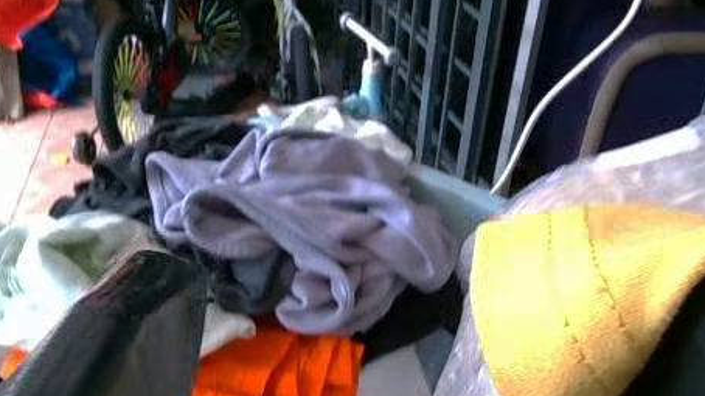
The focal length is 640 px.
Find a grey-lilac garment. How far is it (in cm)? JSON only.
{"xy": [325, 199], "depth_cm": 47.6}
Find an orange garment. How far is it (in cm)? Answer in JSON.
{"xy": [274, 395], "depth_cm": 42.4}
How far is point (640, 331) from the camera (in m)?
0.07
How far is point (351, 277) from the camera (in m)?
0.43
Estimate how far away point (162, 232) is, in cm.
46.1
